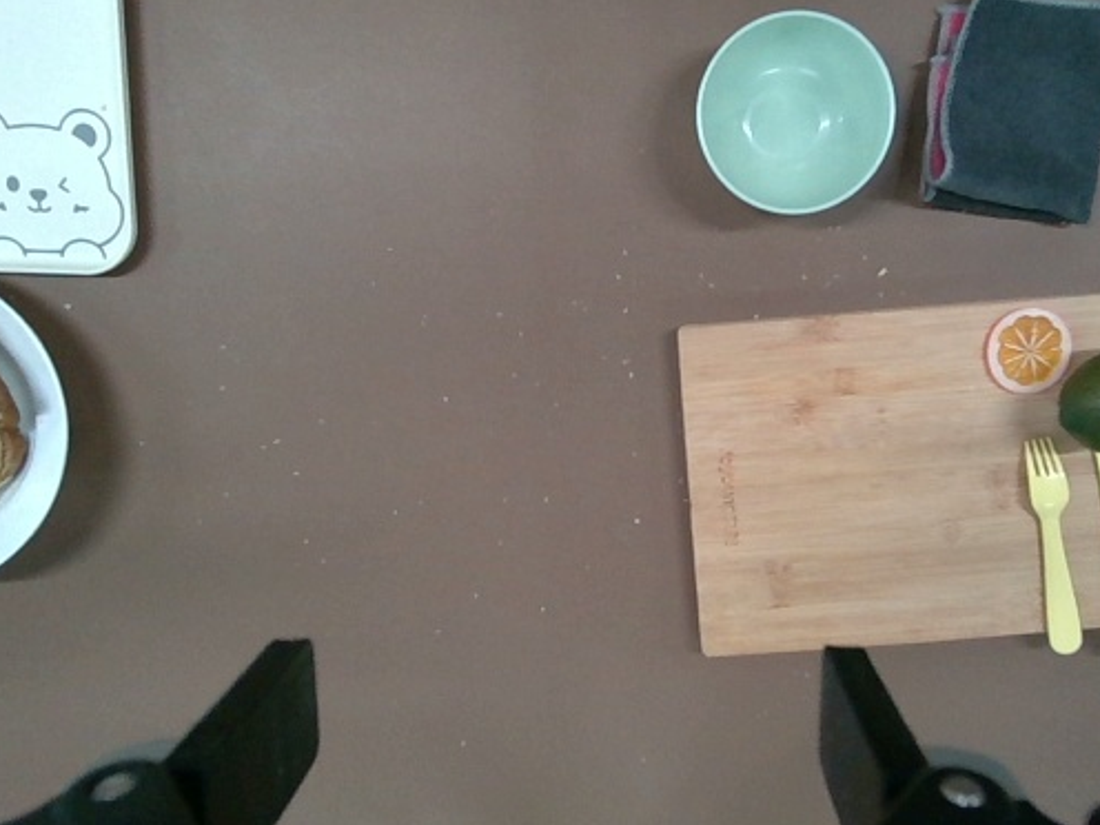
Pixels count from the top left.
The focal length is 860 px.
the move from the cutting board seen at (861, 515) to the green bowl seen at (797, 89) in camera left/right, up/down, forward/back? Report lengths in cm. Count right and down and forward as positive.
(-5.3, -28.1, -4.5)
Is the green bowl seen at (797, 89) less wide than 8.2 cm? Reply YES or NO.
NO.
